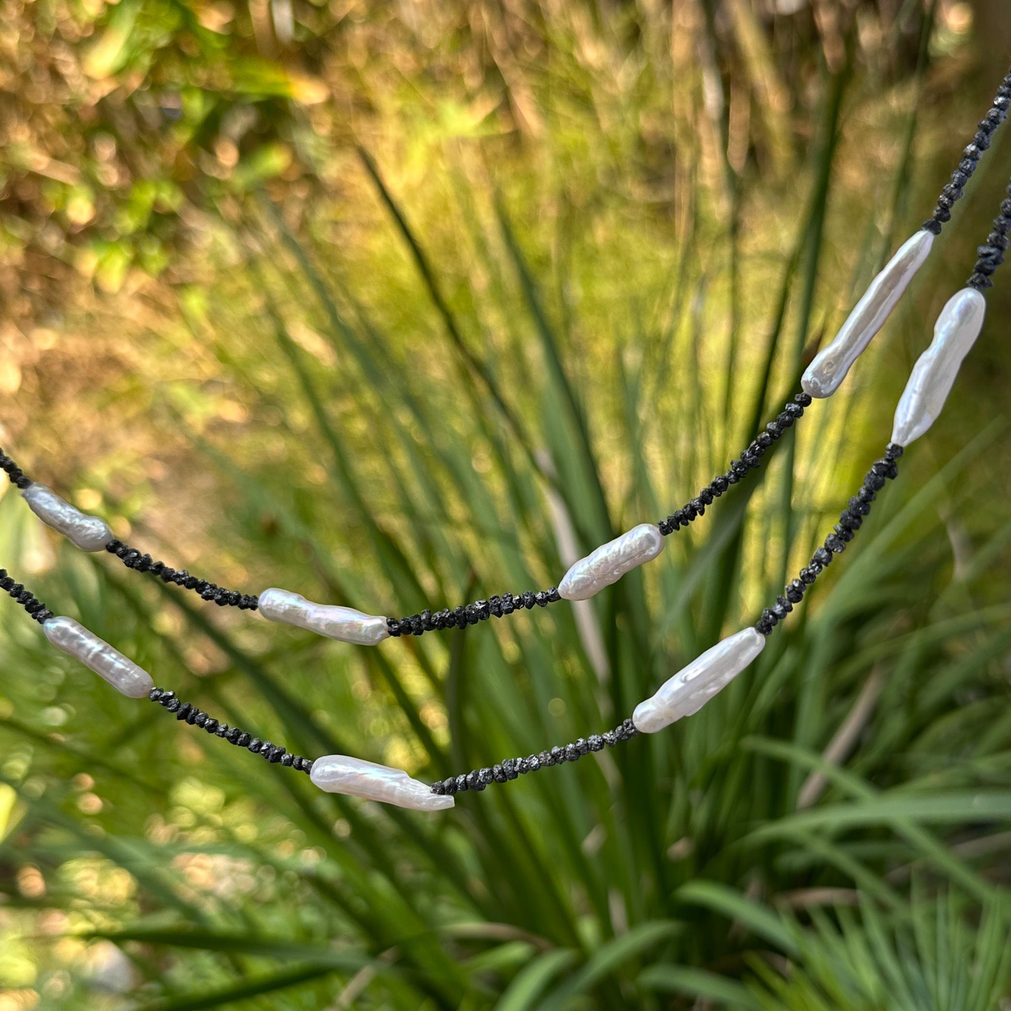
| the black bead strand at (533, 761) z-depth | 7 in |
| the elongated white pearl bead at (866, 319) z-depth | 6 in |
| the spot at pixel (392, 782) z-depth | 7 in |
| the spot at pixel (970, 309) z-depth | 6 in |
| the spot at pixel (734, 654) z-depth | 7 in |
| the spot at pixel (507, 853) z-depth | 9 in |
